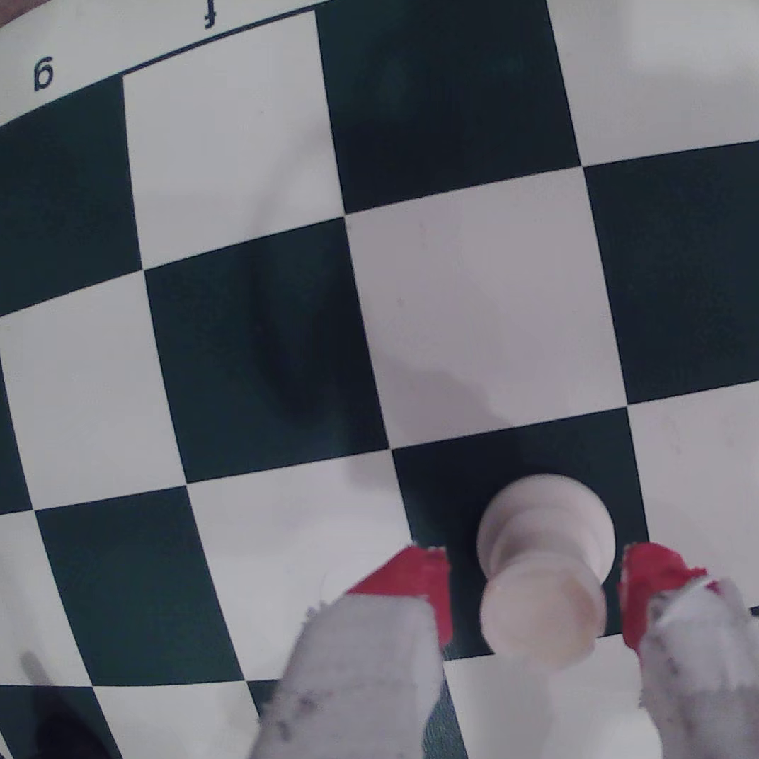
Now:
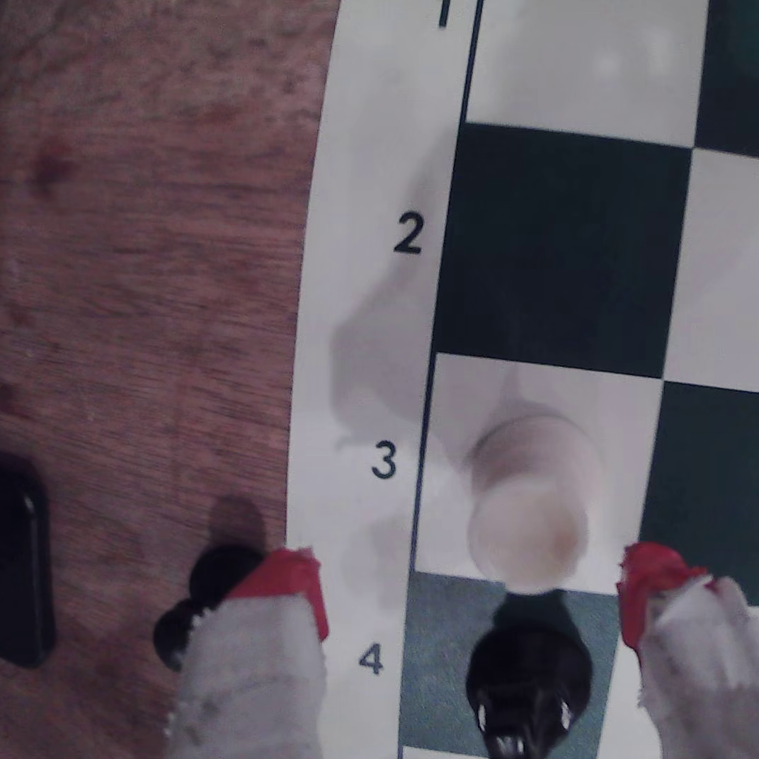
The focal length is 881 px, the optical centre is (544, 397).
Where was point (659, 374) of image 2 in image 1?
[32, 507]
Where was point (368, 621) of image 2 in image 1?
out of view
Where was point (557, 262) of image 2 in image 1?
out of view
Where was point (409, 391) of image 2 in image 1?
out of view
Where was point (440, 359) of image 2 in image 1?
out of view
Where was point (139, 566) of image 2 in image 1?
out of view
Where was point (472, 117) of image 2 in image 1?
out of view
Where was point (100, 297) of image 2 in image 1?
out of view
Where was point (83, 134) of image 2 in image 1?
out of view
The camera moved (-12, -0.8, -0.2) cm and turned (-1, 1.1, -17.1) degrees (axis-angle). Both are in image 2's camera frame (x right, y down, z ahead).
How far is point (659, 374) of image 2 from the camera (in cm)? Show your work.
In image 1: (32, 507)
Lens distortion: too large to triangulate
Depth by eye ≈ 13.9 cm
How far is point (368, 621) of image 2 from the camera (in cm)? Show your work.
In image 1: out of view, so can't triangulate
Depth by eye ≈ 14.8 cm
